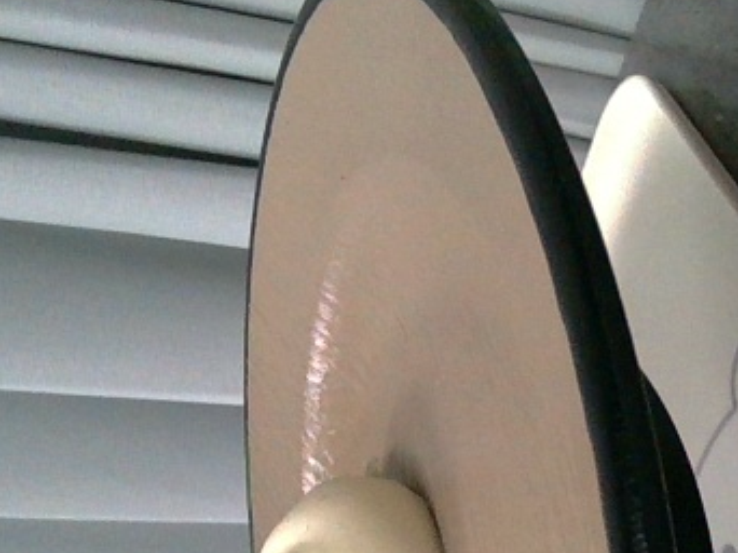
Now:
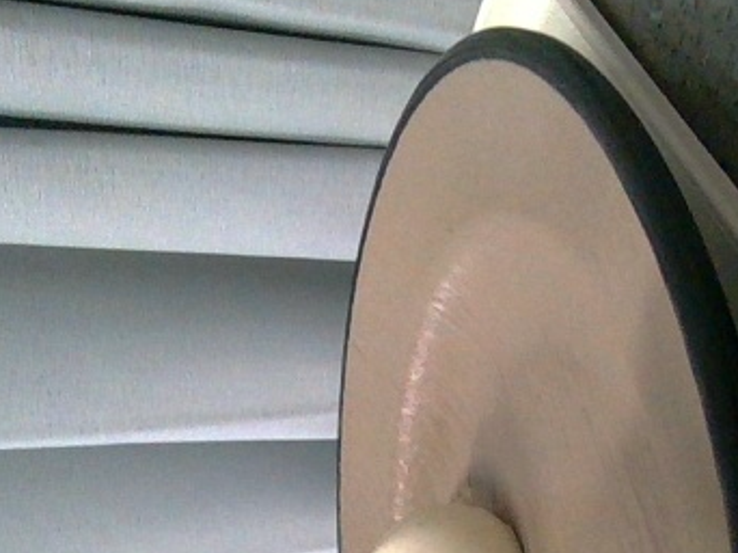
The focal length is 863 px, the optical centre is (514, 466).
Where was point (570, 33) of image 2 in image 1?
[668, 125]
